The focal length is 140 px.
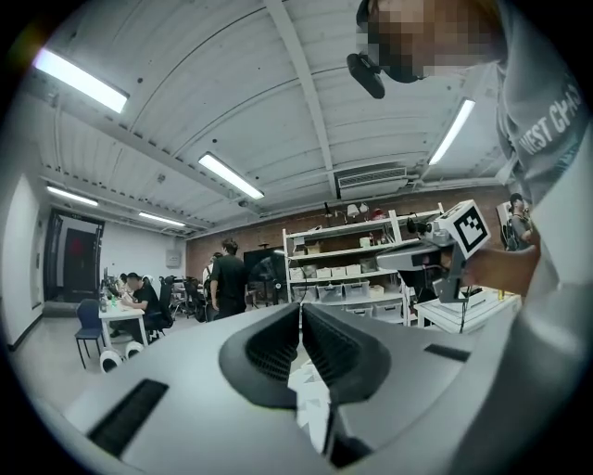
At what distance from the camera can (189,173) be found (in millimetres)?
1718

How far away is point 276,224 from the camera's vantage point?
3472 mm

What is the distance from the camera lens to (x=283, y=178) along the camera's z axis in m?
2.50

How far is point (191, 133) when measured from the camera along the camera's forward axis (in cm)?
119.9

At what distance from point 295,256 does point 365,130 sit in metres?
2.29

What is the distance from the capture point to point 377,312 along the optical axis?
1912 millimetres

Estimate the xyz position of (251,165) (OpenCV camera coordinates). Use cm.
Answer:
(-75.1, -114.5, 203.0)

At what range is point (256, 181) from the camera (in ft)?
8.08

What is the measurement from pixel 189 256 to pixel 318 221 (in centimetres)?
479.4

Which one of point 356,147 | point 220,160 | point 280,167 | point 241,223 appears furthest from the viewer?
point 241,223

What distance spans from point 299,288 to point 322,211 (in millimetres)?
1767

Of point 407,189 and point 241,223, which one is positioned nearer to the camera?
point 407,189

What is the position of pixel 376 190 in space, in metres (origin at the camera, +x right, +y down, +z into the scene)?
(1.561, -0.927, 2.501)

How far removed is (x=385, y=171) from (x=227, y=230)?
4256 mm

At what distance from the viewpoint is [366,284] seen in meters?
2.06

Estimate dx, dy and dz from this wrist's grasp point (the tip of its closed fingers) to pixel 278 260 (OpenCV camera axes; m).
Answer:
(-0.423, 0.429, 2.736)

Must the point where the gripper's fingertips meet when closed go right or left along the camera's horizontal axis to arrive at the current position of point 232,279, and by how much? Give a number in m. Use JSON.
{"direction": "left", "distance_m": 0.810}

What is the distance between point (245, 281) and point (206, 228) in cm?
345.4

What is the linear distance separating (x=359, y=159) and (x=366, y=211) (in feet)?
3.07

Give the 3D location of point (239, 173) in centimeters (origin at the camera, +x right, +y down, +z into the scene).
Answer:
(-100.2, -109.0, 214.9)

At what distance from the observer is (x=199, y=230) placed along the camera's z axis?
414.9 centimetres

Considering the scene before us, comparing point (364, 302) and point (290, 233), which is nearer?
point (364, 302)

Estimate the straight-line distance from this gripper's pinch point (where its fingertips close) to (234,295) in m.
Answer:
1.76

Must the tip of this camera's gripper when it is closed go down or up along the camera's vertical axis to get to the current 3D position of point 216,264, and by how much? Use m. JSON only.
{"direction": "down", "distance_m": 0.286}

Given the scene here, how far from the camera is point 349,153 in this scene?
6.405 ft

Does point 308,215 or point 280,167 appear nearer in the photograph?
point 280,167

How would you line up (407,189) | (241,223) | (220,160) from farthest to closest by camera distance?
(241,223), (407,189), (220,160)
